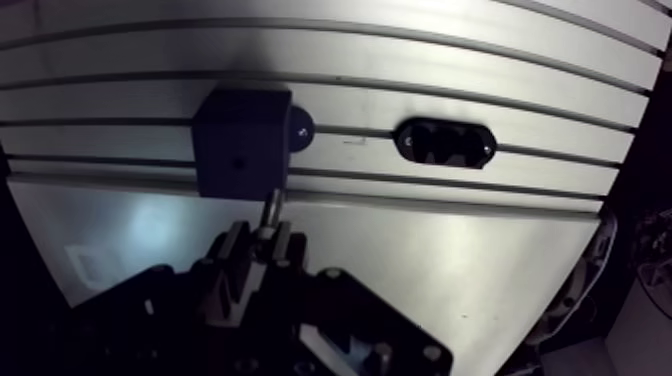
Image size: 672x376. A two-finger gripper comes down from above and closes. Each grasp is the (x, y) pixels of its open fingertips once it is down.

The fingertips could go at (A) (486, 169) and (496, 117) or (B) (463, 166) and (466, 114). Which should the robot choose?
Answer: B

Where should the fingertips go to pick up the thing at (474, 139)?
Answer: [[449, 171], [455, 108]]

